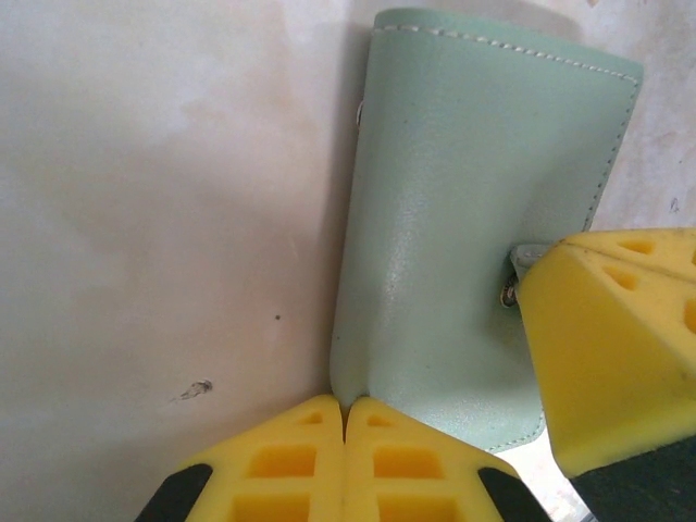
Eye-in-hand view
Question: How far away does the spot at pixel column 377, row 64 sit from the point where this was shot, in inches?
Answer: 2.8 in

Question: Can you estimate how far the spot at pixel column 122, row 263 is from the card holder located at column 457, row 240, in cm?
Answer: 6.1 cm

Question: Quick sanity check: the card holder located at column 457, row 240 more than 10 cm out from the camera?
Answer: no

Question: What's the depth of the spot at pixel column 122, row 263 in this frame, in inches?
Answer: 2.4 in

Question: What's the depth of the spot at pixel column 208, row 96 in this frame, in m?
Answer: 0.062 m

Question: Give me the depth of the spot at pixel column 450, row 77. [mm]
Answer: 72 mm

